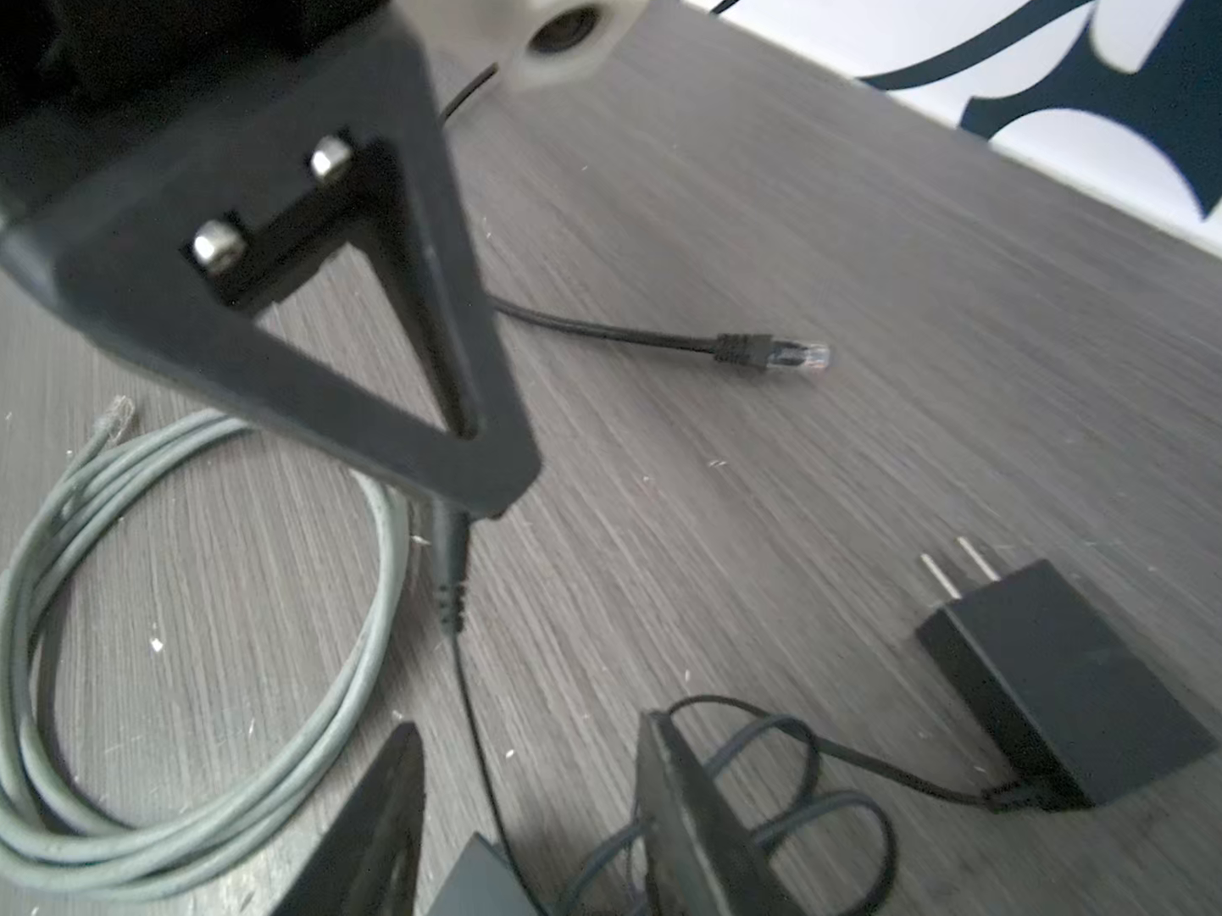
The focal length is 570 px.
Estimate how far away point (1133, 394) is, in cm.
20.9
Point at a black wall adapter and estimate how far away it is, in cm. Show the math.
Location: (1089, 727)
Edge pixels: (985, 728), (1104, 619)
Size in the image = √((1104 − 985)² + (728 − 619)²) = 161 px
Physical size ≈ 4.1 cm
Distance = focal length × physical size / size in the image = 570 × 4.1 / 161 = 14.5 cm
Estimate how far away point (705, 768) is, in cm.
7.6
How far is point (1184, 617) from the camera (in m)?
0.171
